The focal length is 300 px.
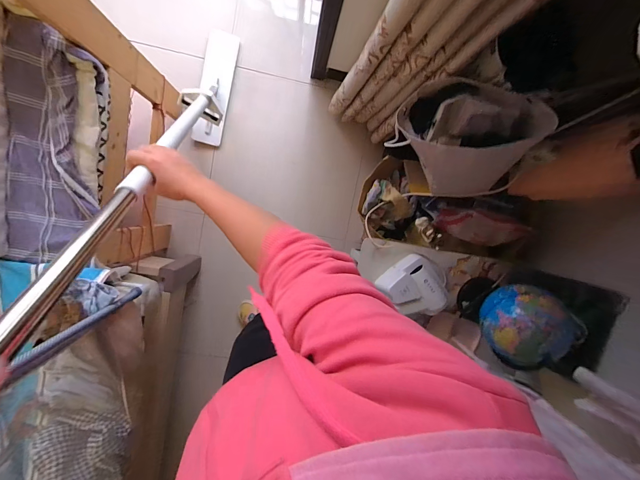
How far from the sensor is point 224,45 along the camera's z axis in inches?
43.99

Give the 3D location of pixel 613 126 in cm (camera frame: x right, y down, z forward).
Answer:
(57.2, -22.1, 57.6)

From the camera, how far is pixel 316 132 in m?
1.268

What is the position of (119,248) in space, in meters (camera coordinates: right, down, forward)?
(-0.586, 0.025, 0.864)

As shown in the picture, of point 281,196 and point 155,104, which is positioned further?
point 281,196

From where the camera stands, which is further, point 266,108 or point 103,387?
point 266,108

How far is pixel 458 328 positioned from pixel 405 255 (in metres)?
0.313

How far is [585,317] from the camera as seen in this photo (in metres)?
0.847

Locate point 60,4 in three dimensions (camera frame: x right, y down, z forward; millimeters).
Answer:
(-484, -439, 550)

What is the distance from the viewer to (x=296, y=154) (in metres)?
1.297

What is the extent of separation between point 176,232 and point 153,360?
0.498 metres

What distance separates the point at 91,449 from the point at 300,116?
121.6 cm

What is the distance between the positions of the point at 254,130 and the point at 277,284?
1.082 m

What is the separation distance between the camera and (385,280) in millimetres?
877

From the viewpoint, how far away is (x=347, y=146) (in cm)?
125.9

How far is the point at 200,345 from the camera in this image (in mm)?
1220

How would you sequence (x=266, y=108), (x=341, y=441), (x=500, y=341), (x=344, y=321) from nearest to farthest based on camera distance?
(x=341, y=441), (x=344, y=321), (x=500, y=341), (x=266, y=108)

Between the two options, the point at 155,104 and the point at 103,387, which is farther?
the point at 155,104

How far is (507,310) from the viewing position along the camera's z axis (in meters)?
0.734

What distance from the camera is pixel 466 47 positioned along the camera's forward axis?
1.866 ft

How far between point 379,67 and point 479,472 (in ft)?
2.668

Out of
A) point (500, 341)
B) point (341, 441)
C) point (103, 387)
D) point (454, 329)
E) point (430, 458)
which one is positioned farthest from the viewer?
point (454, 329)

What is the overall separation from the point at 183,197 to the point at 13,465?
2.733 ft
